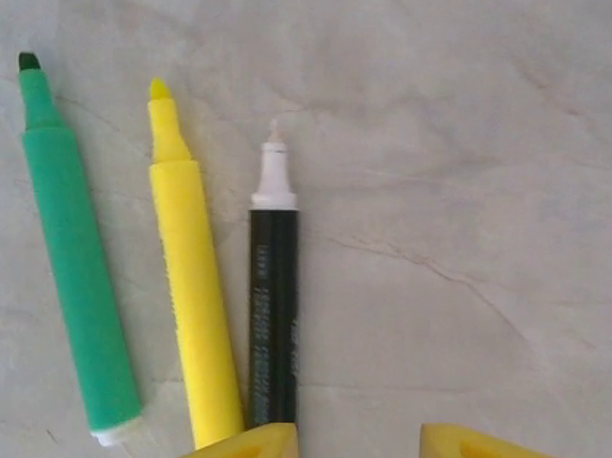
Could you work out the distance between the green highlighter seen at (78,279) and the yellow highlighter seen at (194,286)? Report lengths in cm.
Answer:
3.7 cm
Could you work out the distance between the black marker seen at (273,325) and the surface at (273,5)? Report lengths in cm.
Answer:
9.8 cm
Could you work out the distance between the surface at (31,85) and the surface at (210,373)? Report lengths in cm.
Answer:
10.5 cm
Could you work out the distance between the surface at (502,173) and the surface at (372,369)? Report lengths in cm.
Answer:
7.0 cm
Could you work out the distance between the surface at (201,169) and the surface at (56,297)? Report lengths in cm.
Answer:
6.5 cm
